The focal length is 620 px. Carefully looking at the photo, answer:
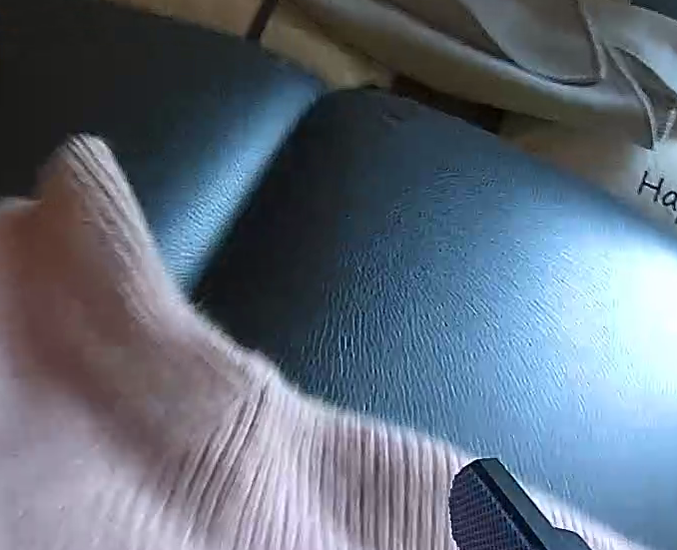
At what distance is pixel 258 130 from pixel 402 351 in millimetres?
88

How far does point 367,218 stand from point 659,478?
4.56 inches

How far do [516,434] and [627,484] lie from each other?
0.037 m

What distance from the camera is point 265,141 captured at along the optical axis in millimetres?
193

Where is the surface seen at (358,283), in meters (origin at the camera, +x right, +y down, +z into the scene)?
(0.006, 0.002, 0.167)

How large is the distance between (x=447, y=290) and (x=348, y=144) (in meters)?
0.061

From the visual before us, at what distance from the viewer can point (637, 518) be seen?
141 mm

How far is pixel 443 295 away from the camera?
17.1 cm

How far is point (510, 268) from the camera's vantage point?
7.20 inches

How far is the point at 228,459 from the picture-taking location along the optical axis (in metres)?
0.130

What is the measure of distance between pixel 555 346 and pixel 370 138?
91 mm

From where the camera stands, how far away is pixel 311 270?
0.546 ft

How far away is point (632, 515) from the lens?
142 millimetres

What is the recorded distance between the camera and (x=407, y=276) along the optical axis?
17.2cm

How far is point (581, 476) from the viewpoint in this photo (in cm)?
14.6

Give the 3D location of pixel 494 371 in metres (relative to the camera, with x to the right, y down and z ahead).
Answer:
(0.043, 0.025, 0.160)

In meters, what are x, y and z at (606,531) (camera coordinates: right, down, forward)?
(0.072, 0.064, 0.137)

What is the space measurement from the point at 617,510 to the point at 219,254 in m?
0.129
